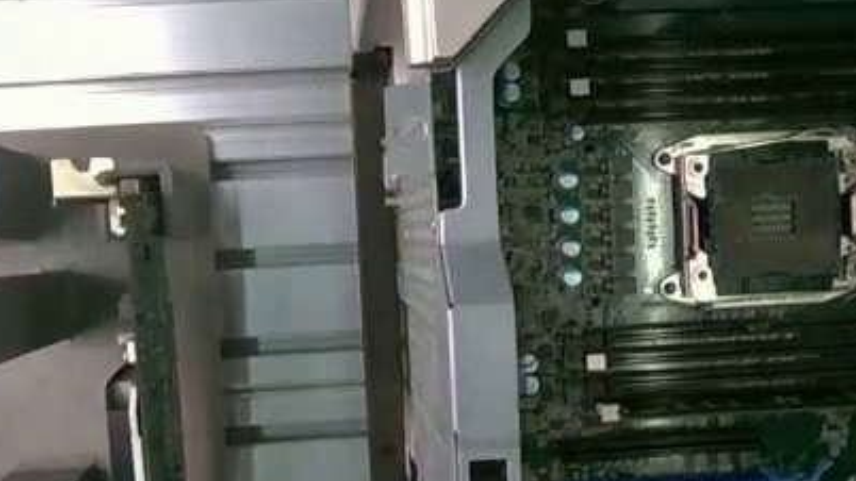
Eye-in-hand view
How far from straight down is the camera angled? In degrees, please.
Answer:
6
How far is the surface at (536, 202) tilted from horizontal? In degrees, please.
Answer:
1
